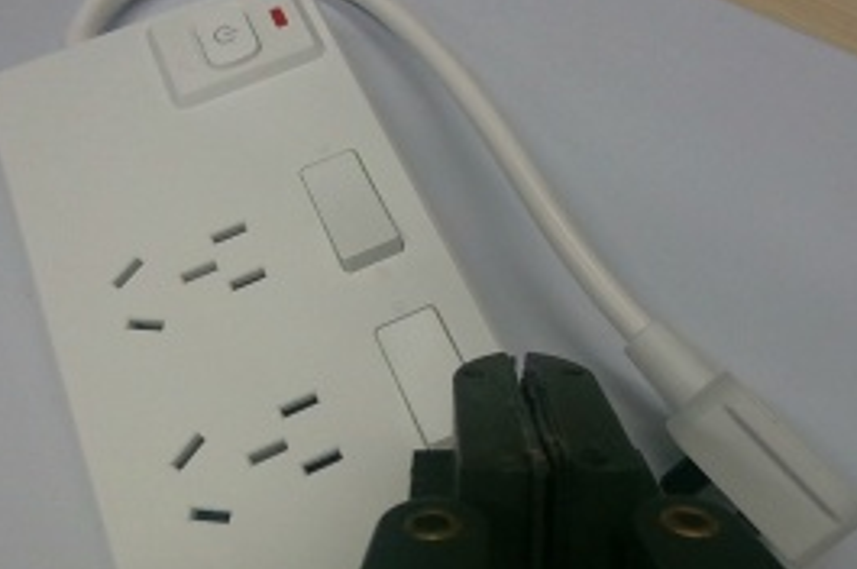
Sliding the plug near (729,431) straight sideways in the image until it meets the power strip, which direction would it travel: right or left? Format: JSON
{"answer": "left"}
For someone standing across from the camera and looking straight back at it, is the power strip to the left or right of the plug? Format: JSON
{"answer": "right"}
Reading the image from its top edge downward, does the power strip come before the plug? Format: JSON
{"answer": "yes"}
